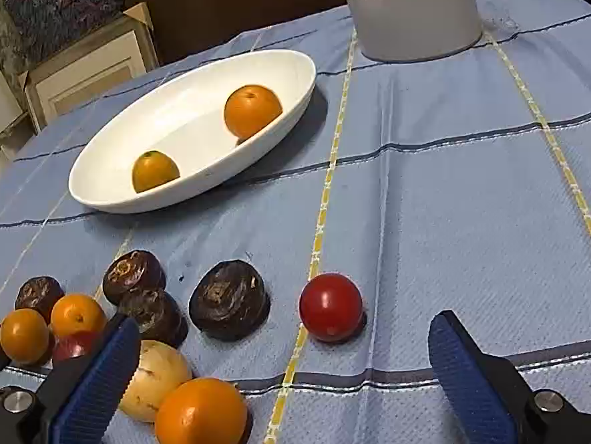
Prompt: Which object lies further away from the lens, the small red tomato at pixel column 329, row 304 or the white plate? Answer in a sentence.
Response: The white plate is further.

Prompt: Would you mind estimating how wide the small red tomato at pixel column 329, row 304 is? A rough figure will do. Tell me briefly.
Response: Around 3 cm, I'd say.

